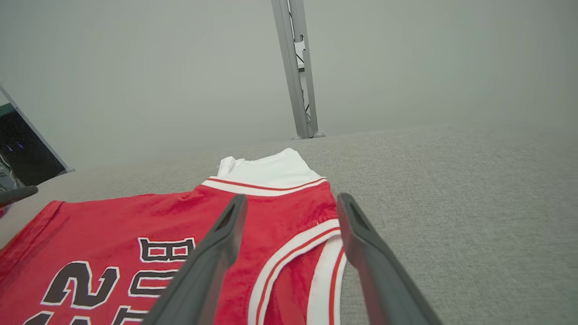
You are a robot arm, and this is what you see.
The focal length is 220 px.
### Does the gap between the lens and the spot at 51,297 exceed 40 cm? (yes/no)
No

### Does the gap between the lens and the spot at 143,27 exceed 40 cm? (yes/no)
Yes

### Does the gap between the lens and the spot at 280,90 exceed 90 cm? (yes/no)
No

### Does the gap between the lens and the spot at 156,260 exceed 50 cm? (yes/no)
No

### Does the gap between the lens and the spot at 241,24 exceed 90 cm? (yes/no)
No

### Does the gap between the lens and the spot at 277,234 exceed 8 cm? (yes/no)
Yes

